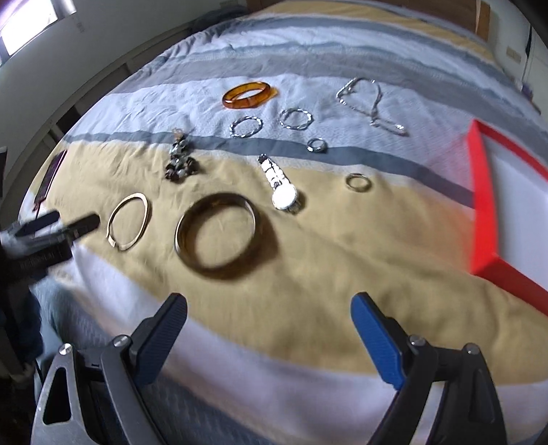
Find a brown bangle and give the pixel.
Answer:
(216, 237)

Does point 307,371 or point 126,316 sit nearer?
point 307,371

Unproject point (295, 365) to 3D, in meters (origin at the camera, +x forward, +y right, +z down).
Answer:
(0.118, 0.014, 0.089)

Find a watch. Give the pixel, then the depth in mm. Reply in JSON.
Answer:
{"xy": [285, 197], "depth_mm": 189}

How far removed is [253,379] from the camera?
11.7 centimetres

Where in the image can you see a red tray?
(479,206)

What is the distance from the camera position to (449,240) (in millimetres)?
143

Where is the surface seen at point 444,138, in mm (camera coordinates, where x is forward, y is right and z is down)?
(205, 214, -108)

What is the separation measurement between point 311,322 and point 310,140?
17.7 cm

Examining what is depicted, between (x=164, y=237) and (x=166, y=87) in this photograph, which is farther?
(x=166, y=87)

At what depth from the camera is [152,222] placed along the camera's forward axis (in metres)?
0.20

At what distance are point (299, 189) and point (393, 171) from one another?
92 mm

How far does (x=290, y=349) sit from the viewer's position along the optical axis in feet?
0.41

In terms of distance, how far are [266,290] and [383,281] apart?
0.08m

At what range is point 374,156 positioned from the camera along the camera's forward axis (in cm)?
19.5

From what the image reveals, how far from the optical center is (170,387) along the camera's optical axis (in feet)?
0.36

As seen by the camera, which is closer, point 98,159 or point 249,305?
point 249,305

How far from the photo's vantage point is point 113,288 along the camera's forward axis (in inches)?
6.54

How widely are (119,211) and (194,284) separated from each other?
0.15m

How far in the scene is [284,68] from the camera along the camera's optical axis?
348 millimetres
